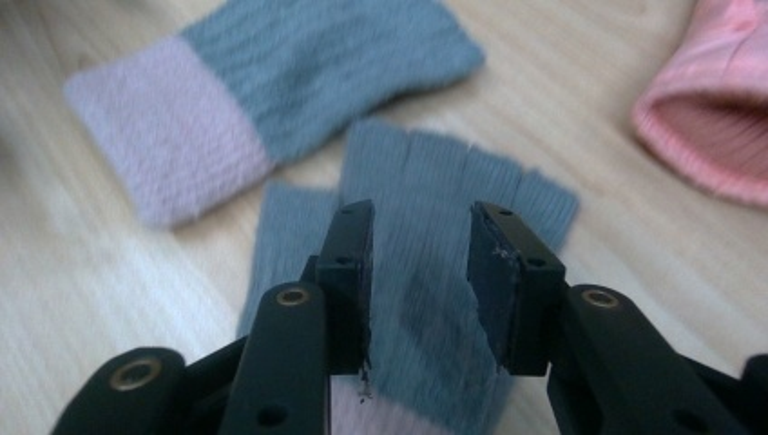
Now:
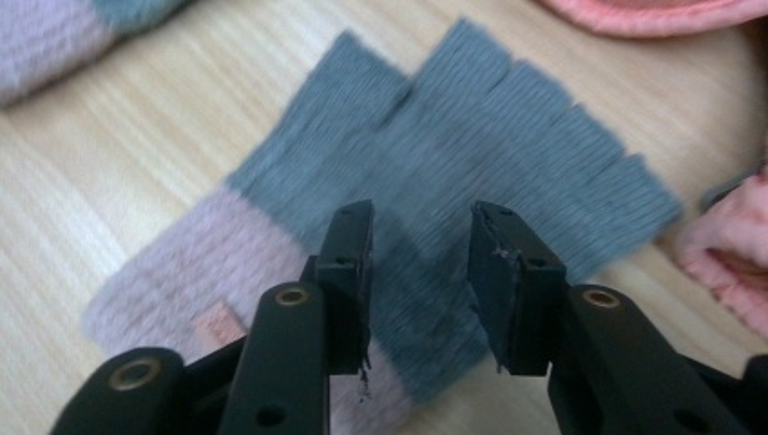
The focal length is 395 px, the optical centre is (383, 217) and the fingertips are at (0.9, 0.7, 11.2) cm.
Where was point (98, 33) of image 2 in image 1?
[264, 168]
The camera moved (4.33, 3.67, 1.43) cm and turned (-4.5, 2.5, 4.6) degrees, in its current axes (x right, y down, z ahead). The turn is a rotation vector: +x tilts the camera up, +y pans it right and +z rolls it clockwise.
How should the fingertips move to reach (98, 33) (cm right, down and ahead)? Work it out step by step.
In image 1: (264, 168)
Lens distortion: small
With the camera's turn undone = (264, 168) rotated by (4.5, -2.5, -4.6) degrees = (238, 146)
Parallax in x = 238 − 98 = 140 px
Pixels from centre = 238 − 383 = -145 px
Depth = (focal length × move right − pixels from centre × move ahead) ÷ parallax = (395 × 4.33 − (-145) × 1.43) ÷ 140 = (1710.35 − (-207.35)) ÷ 140 = 1917.7 ÷ 140 = 13.7 cm
Right of the camera = (x − centre x) × depth ÷ focal length = (98 − 383) × 13.7 ÷ 395 = -9.9 cm
Down from the camera = (y − centre y) × depth ÷ focal length = (33 − 217) × 13.7 ÷ 395 = -6.4 cm
From the fingertips = (right, down, depth) − fingertips = (-9.9, -6.4, 13.7) − (0.9, 0.7, 11.2) = (-10.8, -7.1, 2.5) cm
Would closing now pinch that exact spot? no
